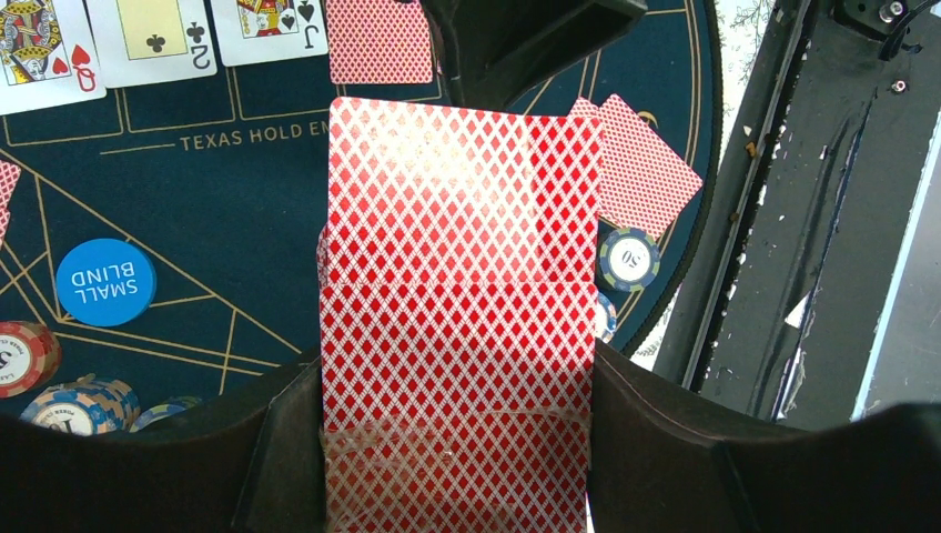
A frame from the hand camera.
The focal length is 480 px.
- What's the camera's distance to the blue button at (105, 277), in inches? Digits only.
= 10.6
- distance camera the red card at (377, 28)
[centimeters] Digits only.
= 29.8
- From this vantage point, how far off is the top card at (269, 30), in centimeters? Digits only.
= 28.8
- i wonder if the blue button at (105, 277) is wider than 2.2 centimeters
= Yep
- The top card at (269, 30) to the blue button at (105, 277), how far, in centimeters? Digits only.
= 17.3
